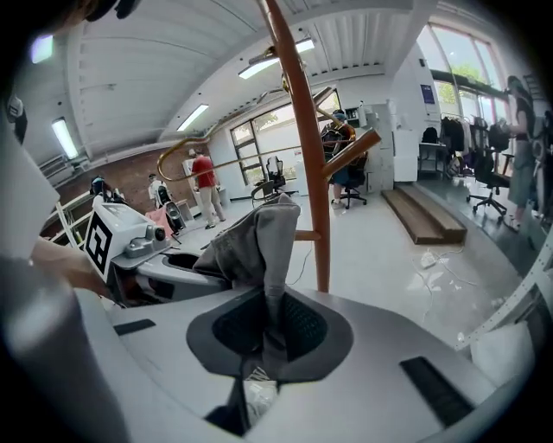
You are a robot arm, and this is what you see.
[request] At which pixel can you see any pole, and how far away, in m?
[reply] x=307, y=156, 0.18 m
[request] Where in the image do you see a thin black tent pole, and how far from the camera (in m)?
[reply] I can't find the thin black tent pole in this picture.
[request] Find the distance between the spot at x=280, y=125 and the spot at x=358, y=235. Answer in a sentence.
[reply] From the spot at x=280, y=125 to the spot at x=358, y=235 it is 3.63 m.
[request] Locate a peg with one point.
[reply] x=352, y=152
